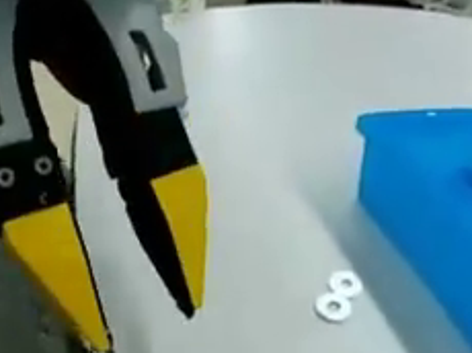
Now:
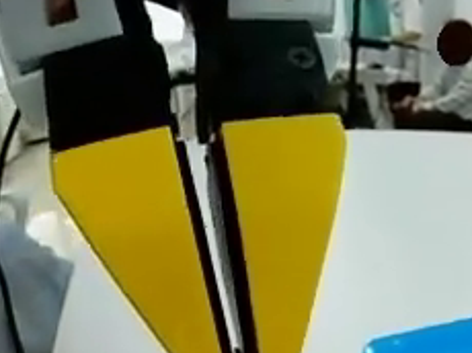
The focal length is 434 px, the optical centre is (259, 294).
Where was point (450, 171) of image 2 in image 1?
[405, 37]
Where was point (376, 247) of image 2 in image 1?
[346, 85]
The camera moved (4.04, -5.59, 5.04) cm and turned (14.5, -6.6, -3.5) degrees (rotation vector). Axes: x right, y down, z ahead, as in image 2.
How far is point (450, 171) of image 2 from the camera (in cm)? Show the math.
Match in image 1: (405, 37)
Lens distortion: too large to triangulate
Estimated depth: about 53.9 cm
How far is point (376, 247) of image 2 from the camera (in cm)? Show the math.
Match in image 1: (346, 85)
Lens distortion: too large to triangulate
Estimated depth: about 35.5 cm
